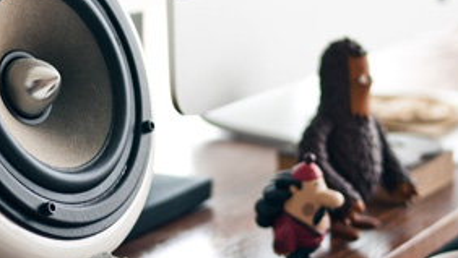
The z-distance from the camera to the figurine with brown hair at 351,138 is 39.1 in.
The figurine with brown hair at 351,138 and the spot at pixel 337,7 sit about 6.6 in from each other.
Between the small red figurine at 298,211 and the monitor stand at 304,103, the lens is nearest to the small red figurine.
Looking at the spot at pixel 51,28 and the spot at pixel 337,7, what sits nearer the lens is the spot at pixel 51,28.
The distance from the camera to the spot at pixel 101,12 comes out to 33.7 in.
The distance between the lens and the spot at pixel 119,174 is 33.2 in.
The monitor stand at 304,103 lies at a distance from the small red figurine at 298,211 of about 14.8 in.
